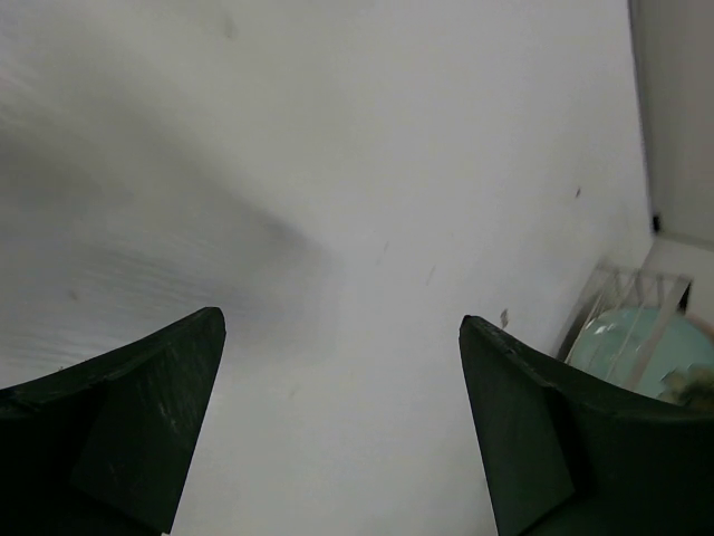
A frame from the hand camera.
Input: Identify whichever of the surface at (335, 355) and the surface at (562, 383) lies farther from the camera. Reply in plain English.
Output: The surface at (335, 355) is the more distant one.
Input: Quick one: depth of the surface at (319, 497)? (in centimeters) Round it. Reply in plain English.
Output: The camera is 33 cm from the surface at (319, 497).
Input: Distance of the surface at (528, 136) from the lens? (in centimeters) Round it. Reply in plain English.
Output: Looks like 36 cm.
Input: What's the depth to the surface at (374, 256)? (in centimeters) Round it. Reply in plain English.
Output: It's roughly 27 cm from the lens.
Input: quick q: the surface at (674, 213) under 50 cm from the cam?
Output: no
